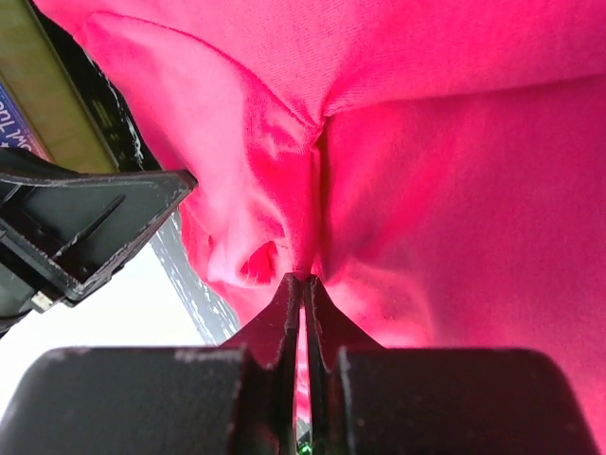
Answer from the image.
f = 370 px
distance the surface at (235, 328) and the surface at (470, 277)
Report lengths in centimetres. Leave out the unit. 33.2
How far back from the lens is the surface at (482, 35), in centimetres? Leave out the unit. 6.4
what is distance of the surface at (235, 328) to the camera
Report lengths in centimetres. Leave out the unit. 39.2
How far does the surface at (486, 318) sit from the surface at (482, 35), in centimetres? Leave out the unit. 6.9
How far back from the lens is the surface at (486, 318), in centimetres? Leave out the unit. 9.8
Depth of the surface at (514, 63) from the viewer, in centimetres? Leave out the unit. 6.3
